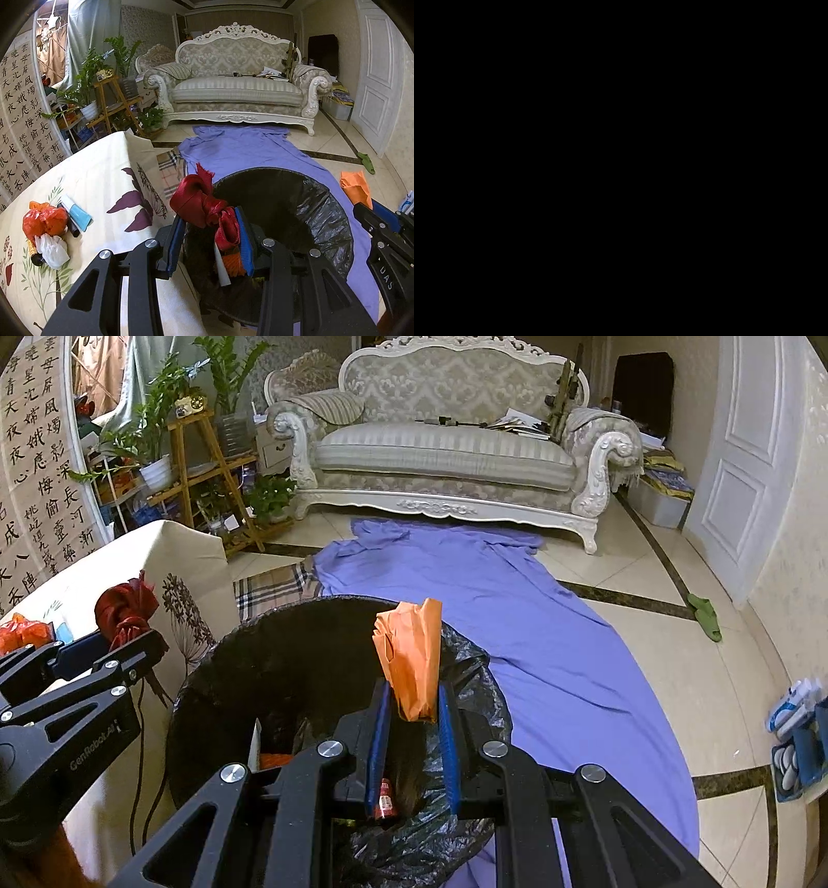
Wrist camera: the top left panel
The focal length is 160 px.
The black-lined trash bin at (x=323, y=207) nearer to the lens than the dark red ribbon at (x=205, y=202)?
no
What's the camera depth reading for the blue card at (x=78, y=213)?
15.7 centimeters
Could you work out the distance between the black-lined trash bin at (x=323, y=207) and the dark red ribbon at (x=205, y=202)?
24.7 centimeters
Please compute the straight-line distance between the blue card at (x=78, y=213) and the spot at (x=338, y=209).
41.0 centimeters
